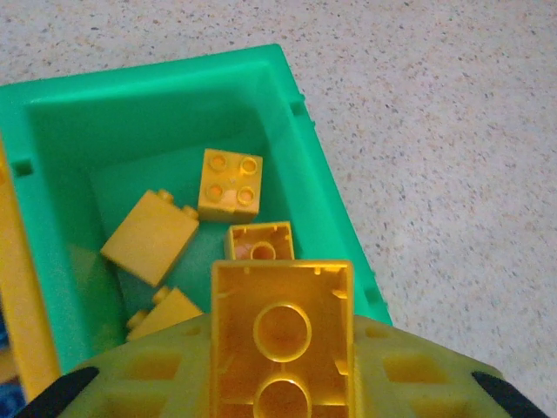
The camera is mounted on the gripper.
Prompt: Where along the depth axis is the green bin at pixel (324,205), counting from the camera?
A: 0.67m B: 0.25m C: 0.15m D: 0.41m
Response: C

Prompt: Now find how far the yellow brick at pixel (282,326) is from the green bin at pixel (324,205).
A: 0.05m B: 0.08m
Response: B

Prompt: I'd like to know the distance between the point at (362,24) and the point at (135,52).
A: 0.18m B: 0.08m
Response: A

